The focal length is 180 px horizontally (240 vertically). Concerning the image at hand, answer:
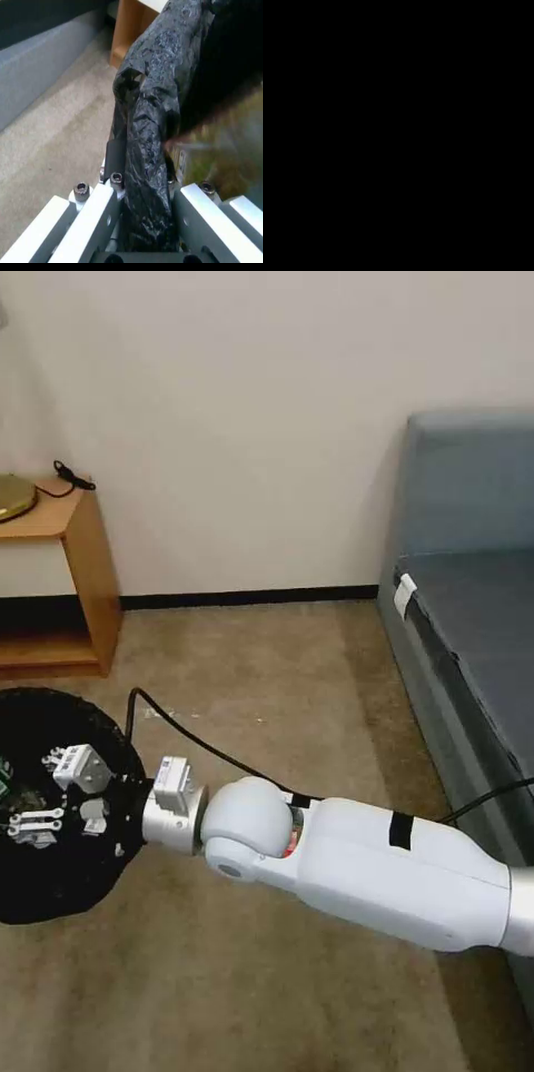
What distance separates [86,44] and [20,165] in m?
0.611

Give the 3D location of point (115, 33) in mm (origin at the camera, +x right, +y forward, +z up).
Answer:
(-76, 859, 357)

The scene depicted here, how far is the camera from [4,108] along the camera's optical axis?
532 mm

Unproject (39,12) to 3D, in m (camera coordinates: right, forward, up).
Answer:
(-0.285, 0.528, 0.277)

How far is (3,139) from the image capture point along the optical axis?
0.541 metres

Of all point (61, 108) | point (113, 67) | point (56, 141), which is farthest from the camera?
point (113, 67)

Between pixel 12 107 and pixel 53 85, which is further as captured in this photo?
pixel 53 85

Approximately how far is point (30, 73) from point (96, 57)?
0.420 m

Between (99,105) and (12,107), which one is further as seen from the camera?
(99,105)

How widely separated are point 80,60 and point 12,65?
41.7 cm

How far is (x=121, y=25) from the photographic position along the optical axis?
86.5cm

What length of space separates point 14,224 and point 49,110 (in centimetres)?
33.3

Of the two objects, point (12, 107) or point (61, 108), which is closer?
point (12, 107)

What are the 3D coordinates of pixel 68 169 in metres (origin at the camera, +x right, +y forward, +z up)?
(-0.203, 0.561, -0.091)

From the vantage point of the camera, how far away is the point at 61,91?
737 mm

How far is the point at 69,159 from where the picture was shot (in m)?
0.579

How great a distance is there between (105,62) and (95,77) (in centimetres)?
12.9

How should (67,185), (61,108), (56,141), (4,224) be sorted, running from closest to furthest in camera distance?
(4,224), (67,185), (56,141), (61,108)

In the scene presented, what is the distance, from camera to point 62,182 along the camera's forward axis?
52.9 centimetres

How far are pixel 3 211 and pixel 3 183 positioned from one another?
0.214ft

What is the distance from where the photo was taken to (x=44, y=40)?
59.1 centimetres

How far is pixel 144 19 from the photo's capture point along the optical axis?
1.077 m

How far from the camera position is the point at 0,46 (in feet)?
1.522
